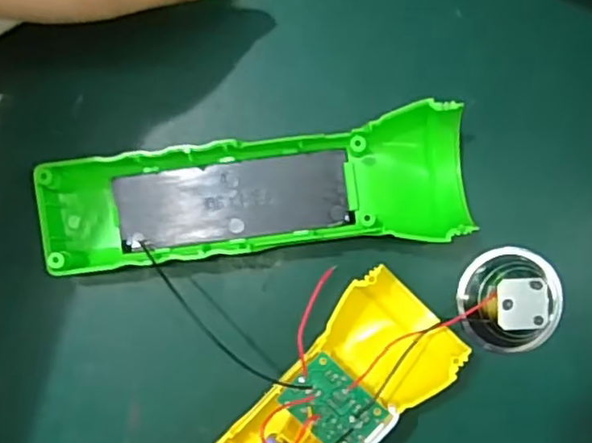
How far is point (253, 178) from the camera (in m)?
0.243
